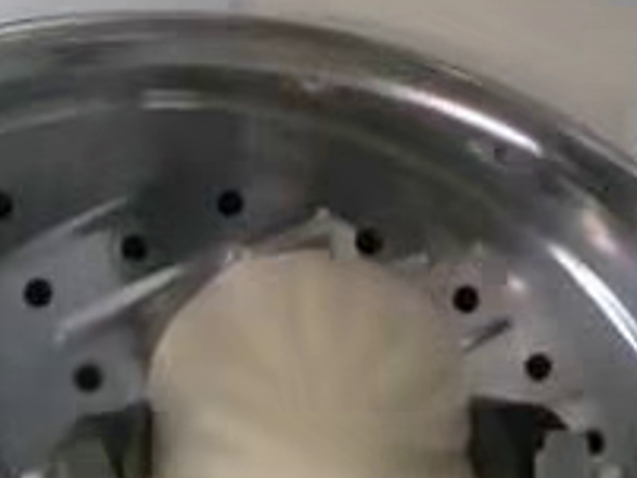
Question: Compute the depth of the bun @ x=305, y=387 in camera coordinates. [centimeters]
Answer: The distance from the camera to the bun @ x=305, y=387 is 24.2cm.

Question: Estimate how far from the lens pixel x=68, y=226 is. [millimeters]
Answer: In this image, the depth of pixel x=68, y=226 is roughly 247mm.

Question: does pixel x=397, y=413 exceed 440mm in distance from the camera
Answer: No.

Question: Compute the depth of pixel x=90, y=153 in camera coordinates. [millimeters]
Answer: Pixel x=90, y=153 lies at roughly 243mm from the camera.

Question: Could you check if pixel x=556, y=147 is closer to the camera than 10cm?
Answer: No.

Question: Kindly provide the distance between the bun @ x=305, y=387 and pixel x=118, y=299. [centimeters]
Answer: Between the bun @ x=305, y=387 and pixel x=118, y=299, the distance is 5.0cm.

